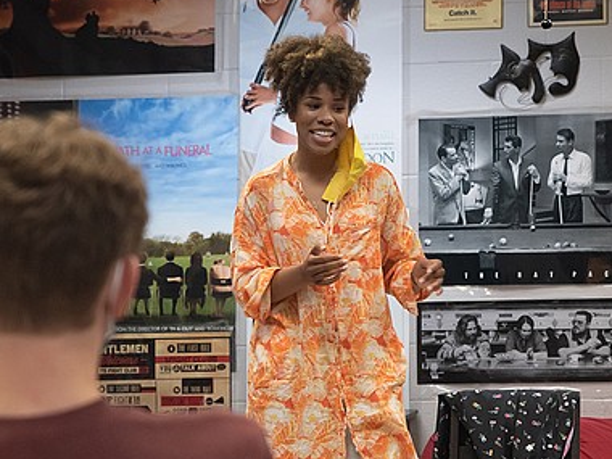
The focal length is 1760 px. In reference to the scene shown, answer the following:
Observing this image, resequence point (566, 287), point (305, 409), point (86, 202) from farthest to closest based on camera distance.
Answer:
1. point (566, 287)
2. point (305, 409)
3. point (86, 202)

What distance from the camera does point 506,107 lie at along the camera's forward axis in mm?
7307

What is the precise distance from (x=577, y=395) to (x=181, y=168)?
91.1 inches

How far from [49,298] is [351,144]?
3003 mm

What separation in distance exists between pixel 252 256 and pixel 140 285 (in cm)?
297

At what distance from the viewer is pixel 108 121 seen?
7733mm

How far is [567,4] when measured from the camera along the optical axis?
24.0 ft

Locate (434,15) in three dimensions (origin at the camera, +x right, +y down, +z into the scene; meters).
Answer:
(0.54, -0.90, 7.43)

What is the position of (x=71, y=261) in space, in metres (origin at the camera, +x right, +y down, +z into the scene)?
(-0.22, 0.03, 1.63)

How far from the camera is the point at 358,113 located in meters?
7.44

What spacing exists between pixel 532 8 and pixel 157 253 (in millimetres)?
1901

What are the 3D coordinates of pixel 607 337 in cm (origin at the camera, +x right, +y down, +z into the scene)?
(123, 44, 714)

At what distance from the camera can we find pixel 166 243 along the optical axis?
24.9 ft

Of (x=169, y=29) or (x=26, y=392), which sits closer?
(x=26, y=392)

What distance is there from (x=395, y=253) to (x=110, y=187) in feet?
9.97

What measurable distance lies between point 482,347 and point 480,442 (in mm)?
1291

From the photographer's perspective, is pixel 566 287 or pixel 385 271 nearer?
pixel 385 271

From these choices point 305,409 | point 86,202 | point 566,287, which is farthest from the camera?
point 566,287

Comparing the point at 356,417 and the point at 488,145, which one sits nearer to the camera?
the point at 356,417

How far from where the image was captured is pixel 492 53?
7357 mm

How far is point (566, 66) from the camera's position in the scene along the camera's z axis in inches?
287

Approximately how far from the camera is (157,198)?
300 inches

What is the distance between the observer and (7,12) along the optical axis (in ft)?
25.8
